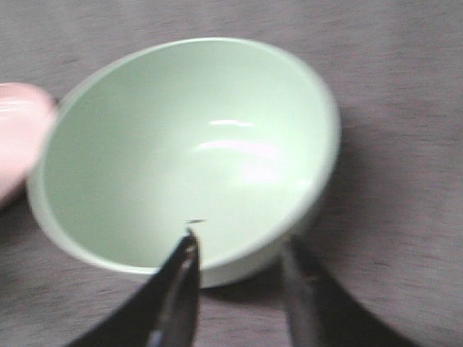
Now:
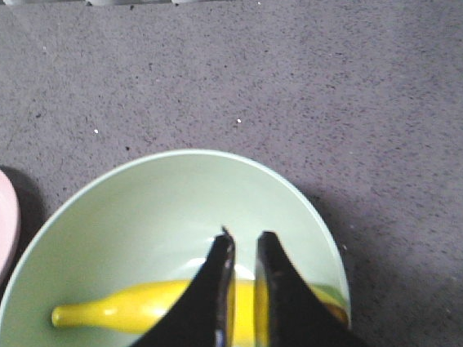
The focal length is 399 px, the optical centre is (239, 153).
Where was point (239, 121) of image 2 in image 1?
hidden
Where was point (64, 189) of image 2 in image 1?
hidden
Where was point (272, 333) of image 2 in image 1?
on the gripper
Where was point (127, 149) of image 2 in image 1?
hidden
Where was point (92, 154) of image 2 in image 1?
hidden
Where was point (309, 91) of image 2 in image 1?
[304, 36]
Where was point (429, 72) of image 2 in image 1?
[408, 18]
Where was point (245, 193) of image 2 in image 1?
[243, 77]
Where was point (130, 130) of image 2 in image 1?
hidden
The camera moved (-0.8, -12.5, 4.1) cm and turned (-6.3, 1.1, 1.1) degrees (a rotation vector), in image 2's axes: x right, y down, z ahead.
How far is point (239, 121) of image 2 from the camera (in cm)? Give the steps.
Match in image 1: hidden, so can't triangulate
Estimated depth ~ 39.8 cm
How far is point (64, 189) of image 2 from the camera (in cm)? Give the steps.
Match in image 1: hidden, so can't triangulate
Estimated depth ~ 38.7 cm
